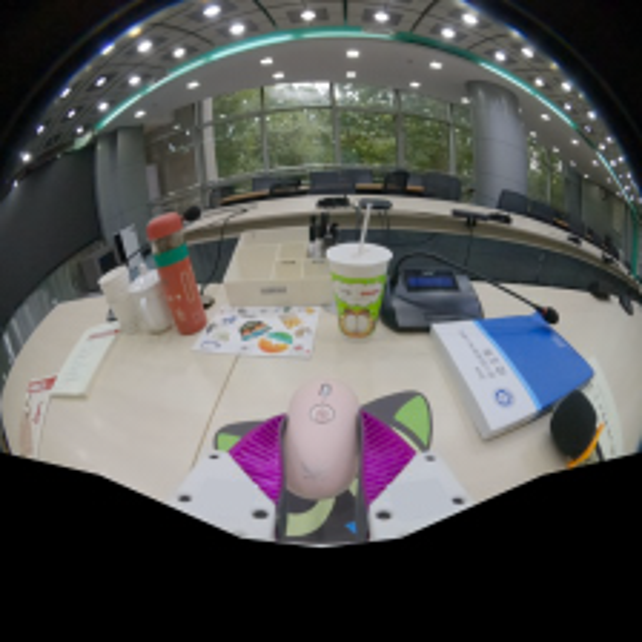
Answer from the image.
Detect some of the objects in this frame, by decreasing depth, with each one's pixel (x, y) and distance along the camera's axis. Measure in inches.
beige storage box: [267, 267], 19.7 in
sticker sheet: [236, 331], 16.8 in
black round object: [190, 213], 16.2 in
white paper cup: [113, 285], 14.3 in
red bottle: [173, 262], 13.8 in
green paper cup: [359, 276], 12.5 in
blue and white book: [511, 371], 10.5 in
mouse pad: [408, 417], 10.4 in

